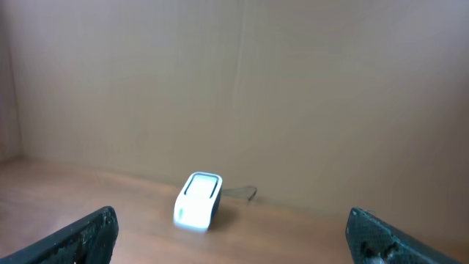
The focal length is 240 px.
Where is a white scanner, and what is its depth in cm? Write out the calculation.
Location: (198, 201)
Edges: (190, 230), (204, 172)
Apparent size = √((204 - 190)² + (230 - 172)²) = 60 px
Actual size ≈ 14.5 cm
Distance = focal length · actual size / apparent size = 240 · 14.5 / 60 = 58.0 cm
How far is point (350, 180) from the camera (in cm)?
61.2
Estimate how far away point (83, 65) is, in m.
0.767
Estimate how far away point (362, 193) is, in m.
0.610
